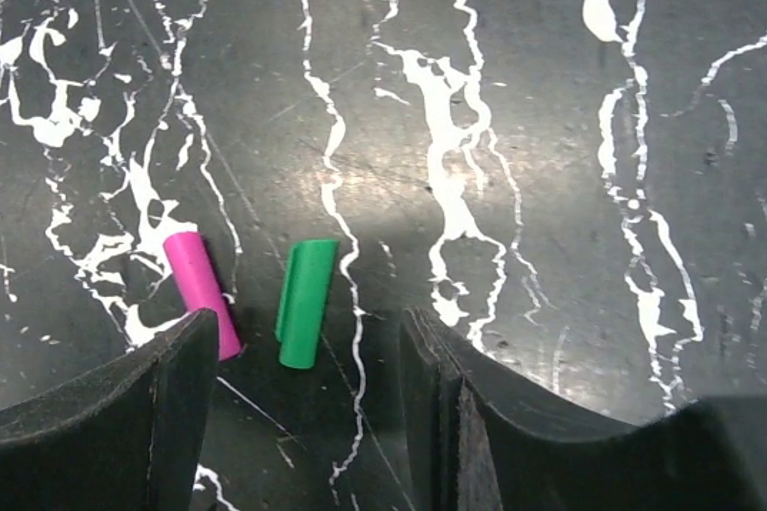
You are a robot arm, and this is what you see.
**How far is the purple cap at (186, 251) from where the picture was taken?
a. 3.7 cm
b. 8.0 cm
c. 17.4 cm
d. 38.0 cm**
c

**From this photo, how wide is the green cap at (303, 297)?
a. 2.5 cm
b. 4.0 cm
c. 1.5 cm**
c

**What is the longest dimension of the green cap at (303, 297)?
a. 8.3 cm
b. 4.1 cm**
b

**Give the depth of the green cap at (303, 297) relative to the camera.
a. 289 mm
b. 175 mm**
b

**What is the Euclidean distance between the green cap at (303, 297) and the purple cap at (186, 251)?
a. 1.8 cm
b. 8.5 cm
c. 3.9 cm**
c

